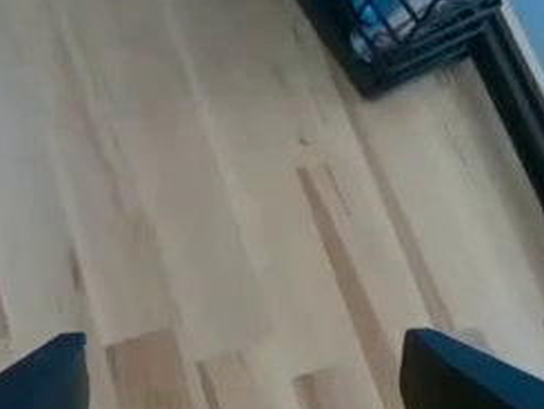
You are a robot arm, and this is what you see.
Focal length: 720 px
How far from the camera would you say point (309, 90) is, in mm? roughly 450 mm
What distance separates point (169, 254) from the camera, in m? roughly 0.392 m
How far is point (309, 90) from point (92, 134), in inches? roughly 5.3 in
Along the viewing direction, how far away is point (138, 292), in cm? roughly 38.1 cm
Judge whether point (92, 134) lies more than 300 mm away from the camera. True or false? true
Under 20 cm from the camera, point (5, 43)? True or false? false
